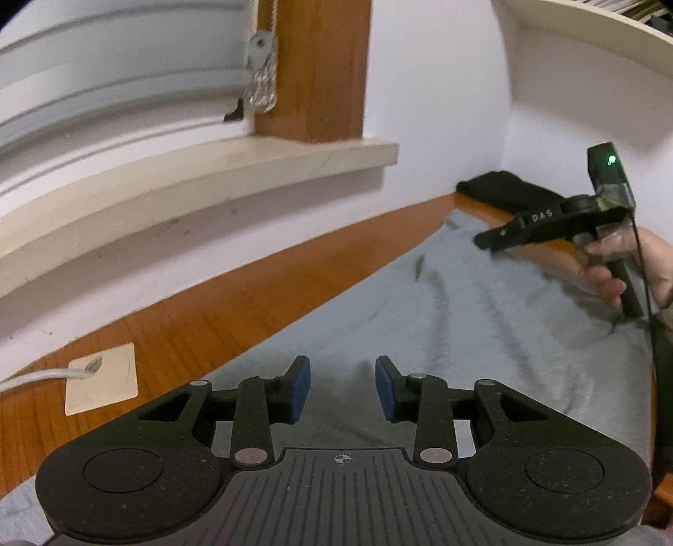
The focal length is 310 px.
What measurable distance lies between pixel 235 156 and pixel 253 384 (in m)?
0.226

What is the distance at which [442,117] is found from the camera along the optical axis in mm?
450

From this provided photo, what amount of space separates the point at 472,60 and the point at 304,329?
0.562 m

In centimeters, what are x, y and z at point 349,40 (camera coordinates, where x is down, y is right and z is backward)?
(-25.0, 0.7, -24.8)

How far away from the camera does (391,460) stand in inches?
2.37

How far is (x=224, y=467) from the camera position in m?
0.056

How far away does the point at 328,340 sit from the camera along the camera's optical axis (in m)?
0.224

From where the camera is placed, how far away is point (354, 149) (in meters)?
0.302

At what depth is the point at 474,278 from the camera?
0.301 m

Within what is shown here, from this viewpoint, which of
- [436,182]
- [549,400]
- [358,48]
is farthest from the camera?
[436,182]

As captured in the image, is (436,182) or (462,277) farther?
(436,182)

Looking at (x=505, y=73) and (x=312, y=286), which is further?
(x=505, y=73)

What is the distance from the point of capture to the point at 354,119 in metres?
0.311

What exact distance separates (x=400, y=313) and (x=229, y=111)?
0.295m

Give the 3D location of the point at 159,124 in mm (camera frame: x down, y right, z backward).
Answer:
(-171, -192, -258)

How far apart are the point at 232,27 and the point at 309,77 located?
0.115m

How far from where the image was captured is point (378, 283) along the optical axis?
11.29 inches

